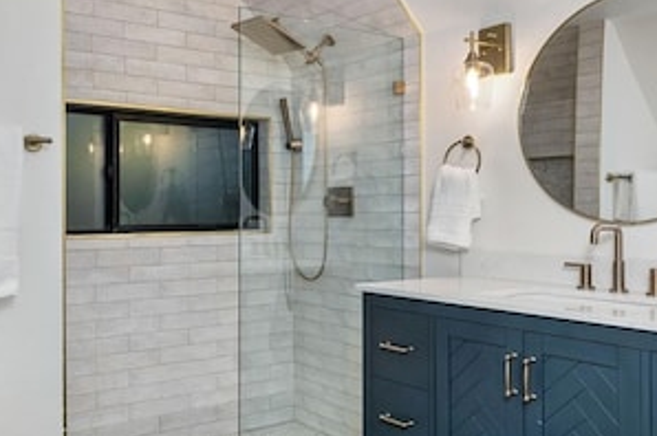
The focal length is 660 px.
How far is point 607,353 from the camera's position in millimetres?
1880

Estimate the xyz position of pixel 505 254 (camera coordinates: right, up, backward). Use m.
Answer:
(0.69, -0.14, -2.79)

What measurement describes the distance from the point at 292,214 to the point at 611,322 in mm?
1526

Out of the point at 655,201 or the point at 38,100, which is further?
the point at 655,201

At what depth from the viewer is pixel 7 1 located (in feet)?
5.72

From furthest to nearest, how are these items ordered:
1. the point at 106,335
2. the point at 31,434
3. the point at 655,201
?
the point at 106,335 → the point at 655,201 → the point at 31,434

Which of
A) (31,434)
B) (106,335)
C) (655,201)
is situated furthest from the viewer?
(106,335)

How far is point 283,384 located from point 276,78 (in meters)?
1.39

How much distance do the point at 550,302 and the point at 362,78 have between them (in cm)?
137

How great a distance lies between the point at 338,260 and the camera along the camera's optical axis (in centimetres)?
313

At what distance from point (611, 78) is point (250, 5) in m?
1.71

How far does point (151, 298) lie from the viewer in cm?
306

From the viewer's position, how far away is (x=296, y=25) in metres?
2.99

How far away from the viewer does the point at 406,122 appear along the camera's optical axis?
3142mm

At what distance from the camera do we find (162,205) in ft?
10.3

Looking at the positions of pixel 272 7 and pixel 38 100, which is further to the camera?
pixel 272 7

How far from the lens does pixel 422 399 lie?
2.34 meters

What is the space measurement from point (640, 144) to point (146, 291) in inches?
82.2

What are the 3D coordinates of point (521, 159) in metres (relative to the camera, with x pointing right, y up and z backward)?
(0.74, 0.23, -2.75)

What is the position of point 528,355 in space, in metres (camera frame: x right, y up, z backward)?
(0.57, -0.40, -2.06)

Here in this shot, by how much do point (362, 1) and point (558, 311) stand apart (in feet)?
5.56

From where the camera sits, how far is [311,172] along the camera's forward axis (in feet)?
10.1
